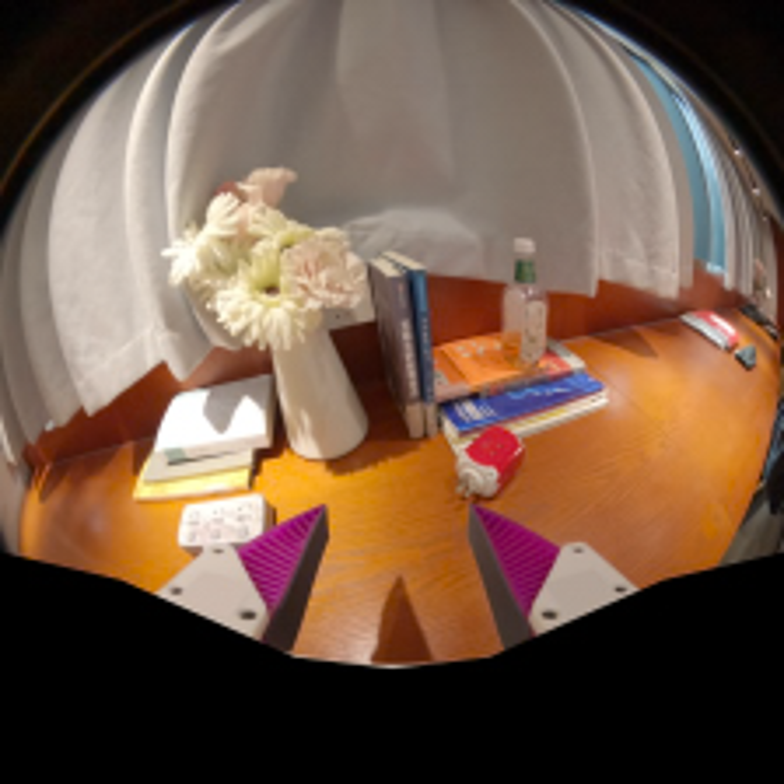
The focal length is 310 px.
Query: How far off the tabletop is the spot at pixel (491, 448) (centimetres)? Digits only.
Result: 5.4
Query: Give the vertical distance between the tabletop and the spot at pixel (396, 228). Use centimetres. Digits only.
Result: 27.4
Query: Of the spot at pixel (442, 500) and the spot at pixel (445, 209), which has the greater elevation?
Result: spot at pixel (445, 209)
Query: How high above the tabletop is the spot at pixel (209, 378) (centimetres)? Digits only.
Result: 9.5
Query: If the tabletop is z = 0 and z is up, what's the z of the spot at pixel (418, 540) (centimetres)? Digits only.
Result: 0.0
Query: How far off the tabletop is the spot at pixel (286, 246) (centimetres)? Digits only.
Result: 29.5
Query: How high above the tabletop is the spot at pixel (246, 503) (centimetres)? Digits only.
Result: 3.4
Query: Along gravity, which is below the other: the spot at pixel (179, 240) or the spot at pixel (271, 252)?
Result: spot at pixel (271, 252)
